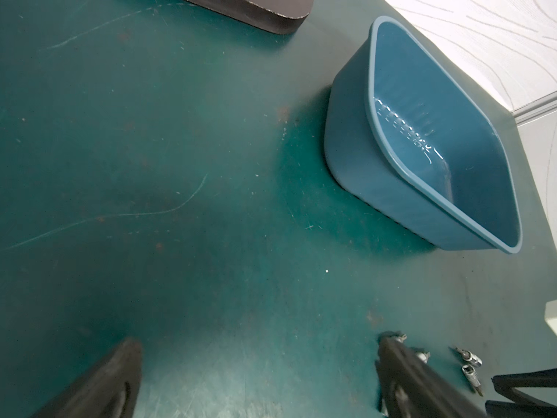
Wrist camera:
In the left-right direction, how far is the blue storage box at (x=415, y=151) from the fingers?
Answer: 19.1 cm right.
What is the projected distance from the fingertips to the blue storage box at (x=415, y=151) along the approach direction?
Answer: 24.5 cm.
